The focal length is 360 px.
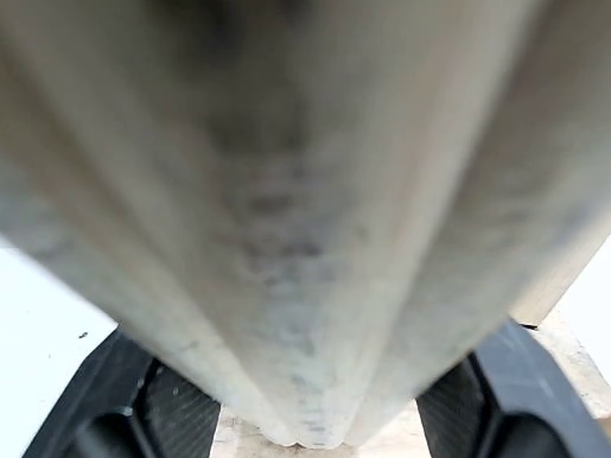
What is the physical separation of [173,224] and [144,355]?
32mm

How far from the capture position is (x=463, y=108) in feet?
0.106

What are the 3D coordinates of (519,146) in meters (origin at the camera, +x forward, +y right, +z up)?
(0.034, 0.021, 0.008)

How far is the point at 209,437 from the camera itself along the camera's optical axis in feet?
0.255

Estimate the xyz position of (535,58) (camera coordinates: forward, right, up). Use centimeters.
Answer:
(3.0, 2.0, 1.4)

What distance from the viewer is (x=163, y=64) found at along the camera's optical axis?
0.103 feet

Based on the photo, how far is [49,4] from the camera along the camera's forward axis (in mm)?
31

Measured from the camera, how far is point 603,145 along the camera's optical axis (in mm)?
34

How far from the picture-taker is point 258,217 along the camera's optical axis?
39mm

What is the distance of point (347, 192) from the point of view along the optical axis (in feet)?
0.121

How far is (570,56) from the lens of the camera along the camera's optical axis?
0.098 ft

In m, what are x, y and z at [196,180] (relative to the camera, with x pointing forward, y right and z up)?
(0.037, -0.011, 0.005)

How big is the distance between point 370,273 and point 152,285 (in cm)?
2.9

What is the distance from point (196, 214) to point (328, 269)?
1.7 centimetres

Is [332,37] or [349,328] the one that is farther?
[349,328]

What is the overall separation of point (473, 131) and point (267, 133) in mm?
19

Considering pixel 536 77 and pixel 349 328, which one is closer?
pixel 536 77

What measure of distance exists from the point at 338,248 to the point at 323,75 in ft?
0.063

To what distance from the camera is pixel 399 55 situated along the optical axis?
0.098ft
